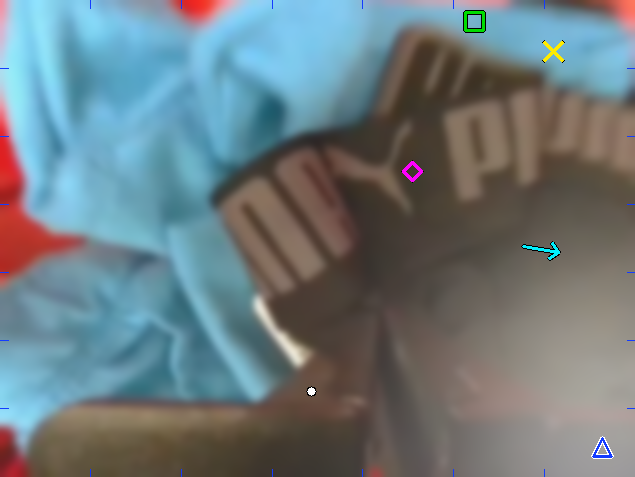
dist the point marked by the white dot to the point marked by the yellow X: 12.8 cm.
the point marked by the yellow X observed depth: 13.0 cm.
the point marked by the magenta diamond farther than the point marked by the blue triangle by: 8.3 cm.
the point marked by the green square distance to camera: 13.0 cm.
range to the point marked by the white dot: 6.1 cm.
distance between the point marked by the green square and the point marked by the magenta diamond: 5.5 cm.
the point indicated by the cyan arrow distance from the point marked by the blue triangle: 10.9 cm.
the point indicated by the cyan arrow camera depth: 12.9 cm.
